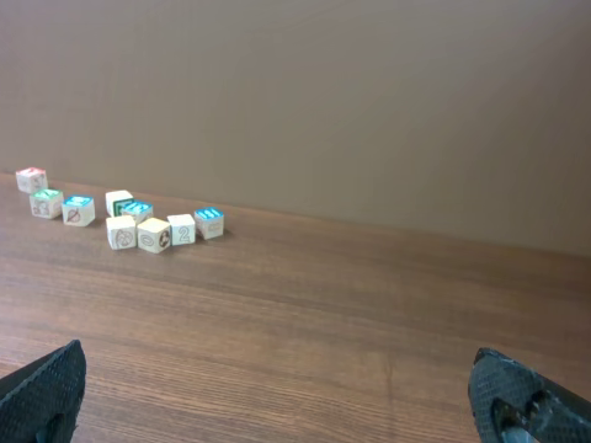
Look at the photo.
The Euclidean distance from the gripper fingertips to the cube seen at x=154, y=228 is 42.0cm.
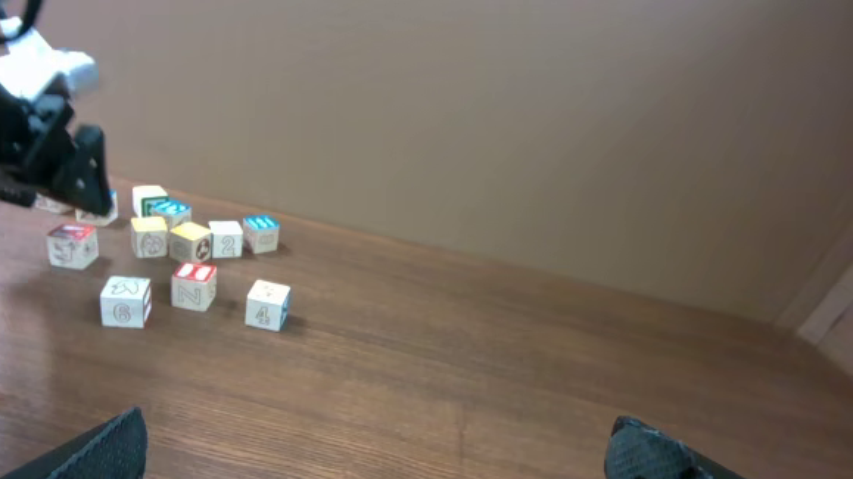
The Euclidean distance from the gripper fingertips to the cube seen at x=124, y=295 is 32.9cm.
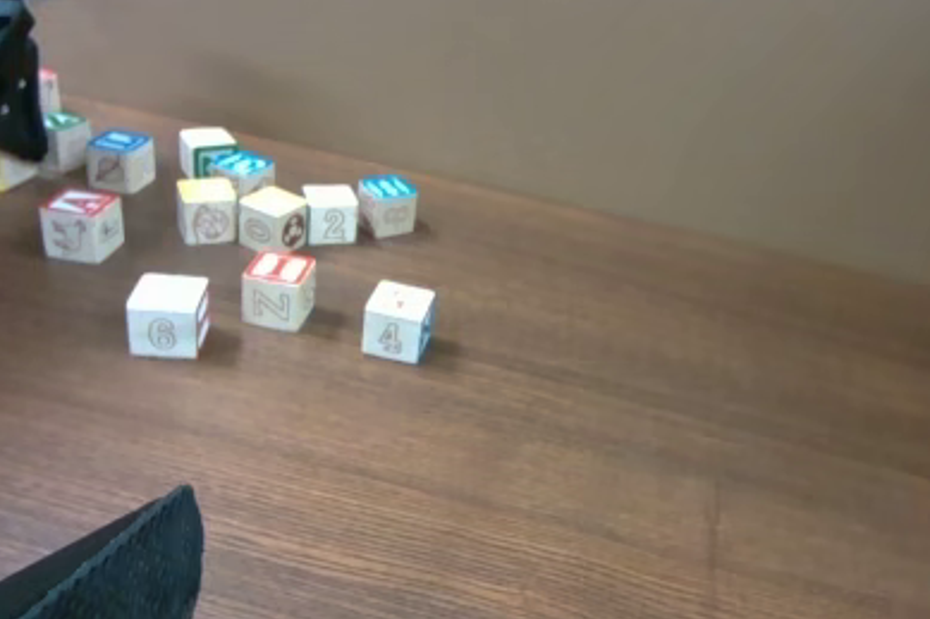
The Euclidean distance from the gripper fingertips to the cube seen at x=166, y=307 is 32.9cm.
